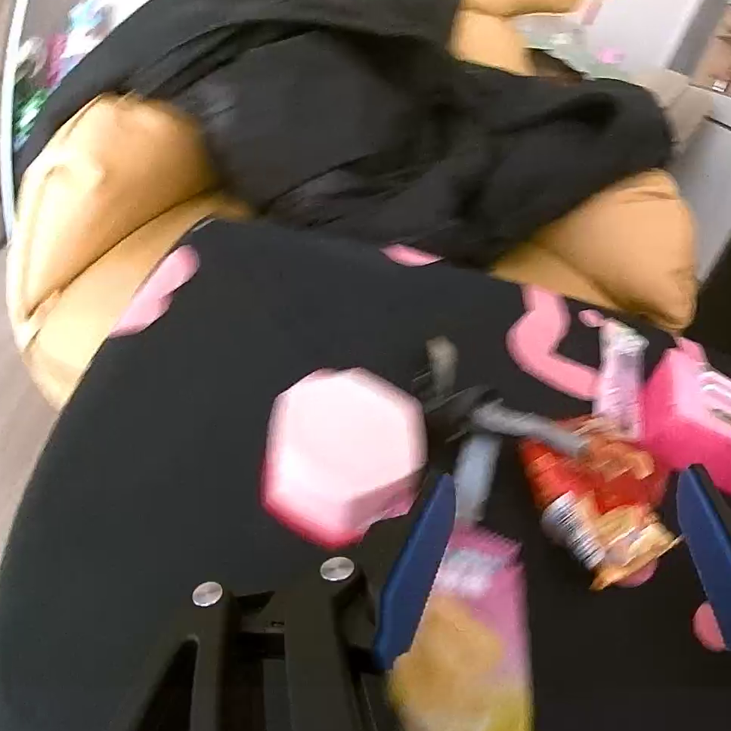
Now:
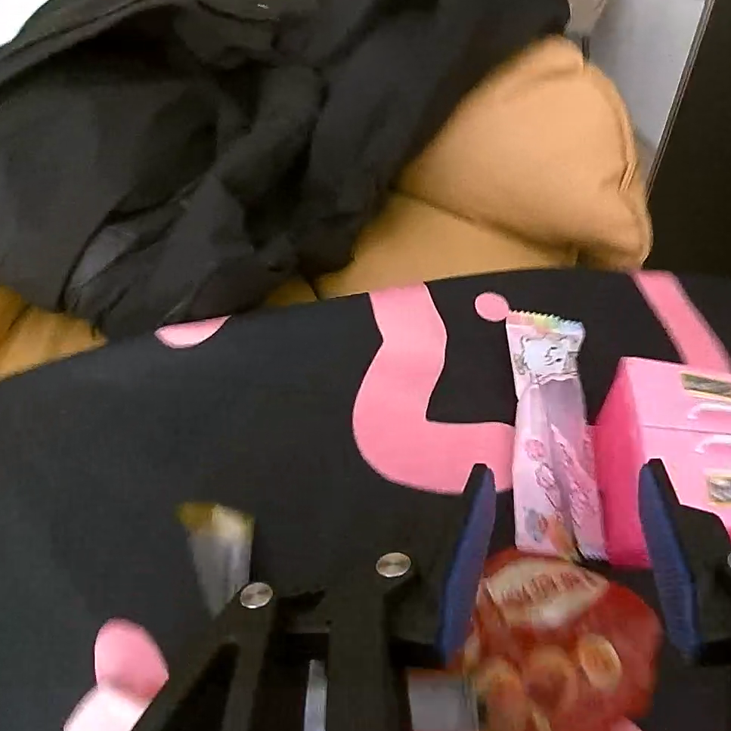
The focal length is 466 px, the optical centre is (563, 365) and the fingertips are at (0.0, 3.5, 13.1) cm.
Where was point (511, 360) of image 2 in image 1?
[601, 343]
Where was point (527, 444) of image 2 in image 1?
[608, 379]
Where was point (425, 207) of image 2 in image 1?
[548, 254]
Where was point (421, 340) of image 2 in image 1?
[550, 317]
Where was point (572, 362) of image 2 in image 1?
[641, 350]
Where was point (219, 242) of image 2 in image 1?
[443, 215]
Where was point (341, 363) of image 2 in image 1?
[499, 309]
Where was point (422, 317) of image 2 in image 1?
[551, 307]
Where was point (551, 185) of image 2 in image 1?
[635, 264]
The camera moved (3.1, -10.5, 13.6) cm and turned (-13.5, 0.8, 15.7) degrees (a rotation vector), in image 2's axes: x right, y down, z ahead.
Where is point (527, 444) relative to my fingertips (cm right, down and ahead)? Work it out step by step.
In image 1: (608, 379)
Lens distortion: small
Corrected for the turn = (608, 379) rotated by (13.5, -0.8, -15.7) degrees = (589, 257)
Parallax in y = 257 - 444 = -187 px
Pixels from centre = 257 - 365 = -108 px
Depth = (focal length * move down - pixels from centre * move ahead) / parallax = (466 * (-10.5) - (-108) * 13.6) / (-187) = (-4893 - (-1468.8)) / (-187) = -3424.2 / (-187) = 18.3 cm
Right of the camera = (x - centre x) * depth / focal length = (527 - 563) * 18.3 / 466 = -1.4 cm
Down from the camera = (y - centre y) * depth / focal length = (444 - 365) * 18.3 / 466 = 3.1 cm
Offset = (right, down, depth) - fingertips = (-1.4, 3.1, 18.3) - (0.0, 3.5, 13.1) = (-1.4, -0.4, 5.2) cm
Between the fingers? no
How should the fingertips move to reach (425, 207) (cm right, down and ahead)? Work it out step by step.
In image 1: (548, 254)
Lens distortion: too large to triangulate
Depth ~ 32.5 cm
Right of the camera ~ -10.4 cm
Down from the camera ~ -11.9 cm
Offset = (right, down, depth) - fingertips = (-10.4, -11.9, 32.5) - (0.0, 3.5, 13.1) = (-10.4, -15.4, 19.4) cm
Between the fingers? no
